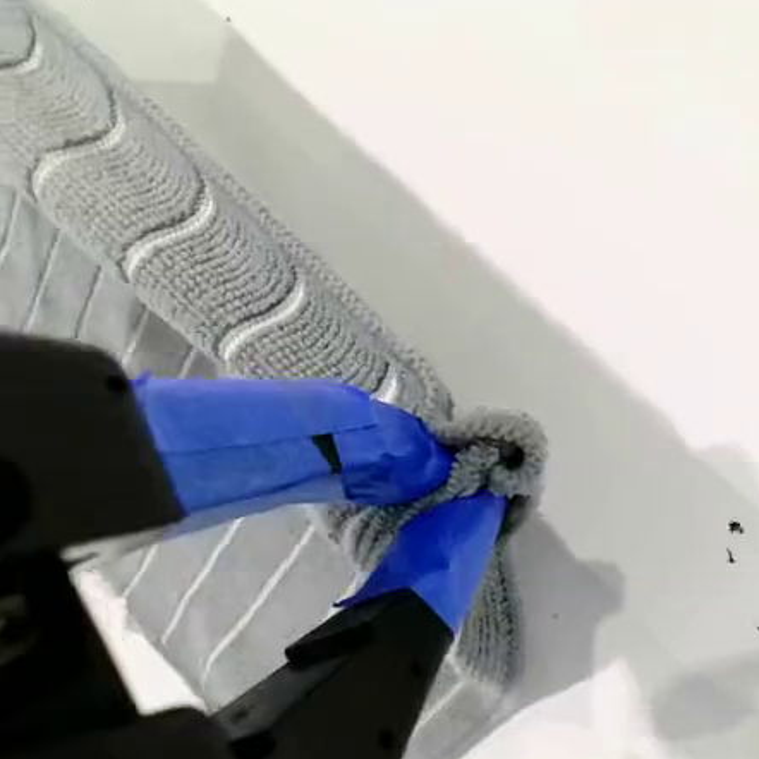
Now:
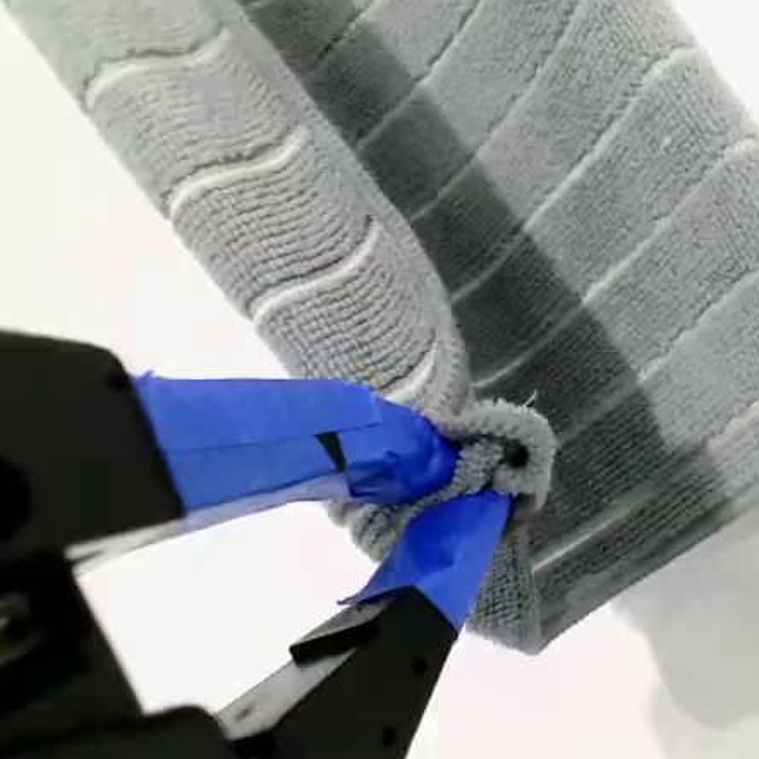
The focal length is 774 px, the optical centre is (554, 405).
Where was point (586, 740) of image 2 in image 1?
out of view
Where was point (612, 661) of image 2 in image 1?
out of view
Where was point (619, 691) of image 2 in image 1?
out of view
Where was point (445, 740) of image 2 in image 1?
out of view
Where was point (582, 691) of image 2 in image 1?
out of view
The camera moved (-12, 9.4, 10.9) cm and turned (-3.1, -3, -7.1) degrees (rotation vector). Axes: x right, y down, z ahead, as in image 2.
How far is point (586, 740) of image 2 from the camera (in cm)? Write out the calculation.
In image 1: out of view, so can't triangulate
Depth ≈ 22.6 cm
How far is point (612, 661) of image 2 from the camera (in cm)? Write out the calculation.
In image 1: out of view, so can't triangulate
Depth ≈ 21.8 cm
